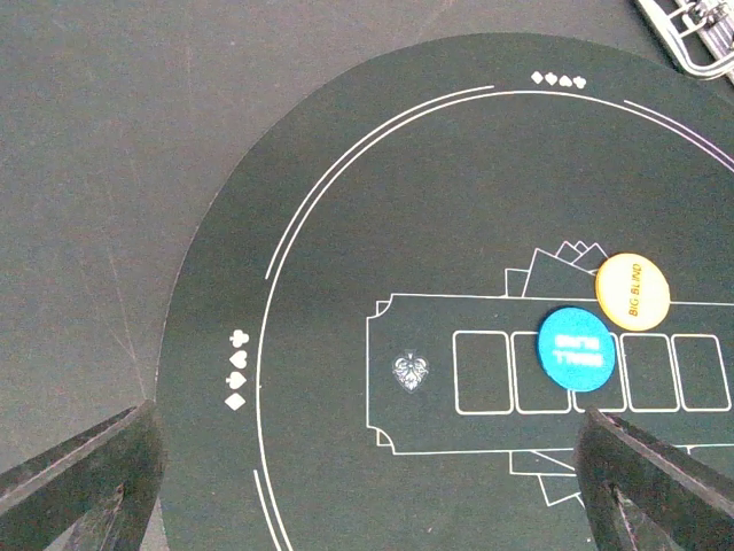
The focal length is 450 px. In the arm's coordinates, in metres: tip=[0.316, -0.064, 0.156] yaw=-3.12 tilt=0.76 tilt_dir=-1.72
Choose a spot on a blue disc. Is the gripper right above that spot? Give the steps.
Blue disc: pixel (577, 352)
Spot straight below the gripper: (328, 425)
Gap right in the picture ≈ 0.143 m
Gap up in the picture ≈ 0.041 m
Picture right, in the arm's axes = (cos(yaw), sin(yaw)) = (cos(-3.12), sin(-3.12)) = (-1.000, -0.022)
Picture up, in the arm's axes = (-sin(yaw), cos(yaw)) = (0.022, -1.000)
Move = gap right × picture right + gap up × picture up = 0.143 × (-1.000, -0.022) + 0.041 × (0.022, -1.000) = (-0.142, -0.044) m
New position = tip + move = (0.316, -0.064) + (-0.142, -0.044) = (0.174, -0.108) m
Length of the move = √((-0.142)² + (-0.044)²) = 0.149 m
Lined up (within 0.02 m)? 0.149 ≥ 0.02, so no
